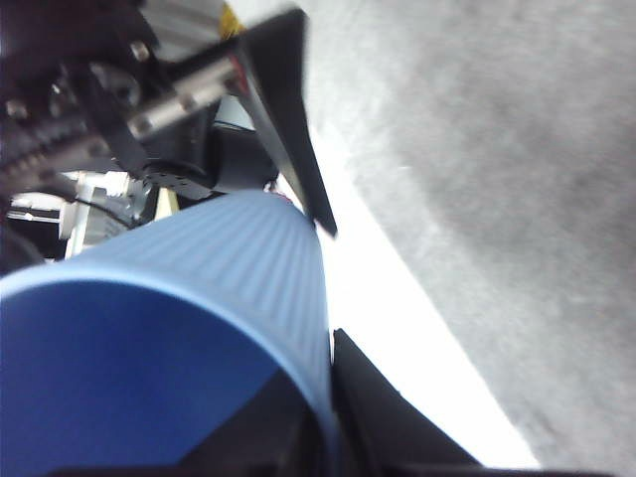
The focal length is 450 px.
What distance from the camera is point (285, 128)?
0.550 ft

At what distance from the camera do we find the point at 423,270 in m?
0.263

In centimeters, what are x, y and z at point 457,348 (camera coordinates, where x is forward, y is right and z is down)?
(23.8, 6.9, 5.9)

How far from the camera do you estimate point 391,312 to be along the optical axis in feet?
0.929

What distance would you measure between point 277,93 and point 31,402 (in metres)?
0.120

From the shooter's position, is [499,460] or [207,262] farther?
[499,460]

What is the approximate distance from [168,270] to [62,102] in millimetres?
124

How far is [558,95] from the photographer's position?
0.672 ft

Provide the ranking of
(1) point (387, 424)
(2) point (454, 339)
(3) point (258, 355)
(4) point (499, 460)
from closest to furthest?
1. (1) point (387, 424)
2. (3) point (258, 355)
3. (4) point (499, 460)
4. (2) point (454, 339)

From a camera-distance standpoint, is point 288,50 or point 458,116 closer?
point 288,50

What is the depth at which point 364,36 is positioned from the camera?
33.7 cm

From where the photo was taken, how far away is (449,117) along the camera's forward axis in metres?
0.258

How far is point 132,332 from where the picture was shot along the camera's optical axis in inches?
5.46

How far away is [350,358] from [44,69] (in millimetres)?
148

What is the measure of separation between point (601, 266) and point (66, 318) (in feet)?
0.625

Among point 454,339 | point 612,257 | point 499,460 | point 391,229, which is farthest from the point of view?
point 391,229

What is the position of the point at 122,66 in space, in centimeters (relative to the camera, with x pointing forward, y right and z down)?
(17.0, -7.7, -6.4)

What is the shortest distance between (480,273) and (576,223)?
0.053 meters

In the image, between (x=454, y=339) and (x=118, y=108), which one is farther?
(x=454, y=339)

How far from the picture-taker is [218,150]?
0.412m

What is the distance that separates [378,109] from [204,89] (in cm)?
15.8

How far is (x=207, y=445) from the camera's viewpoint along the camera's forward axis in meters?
0.072

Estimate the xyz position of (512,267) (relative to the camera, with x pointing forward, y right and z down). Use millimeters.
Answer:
(215, 89, 15)
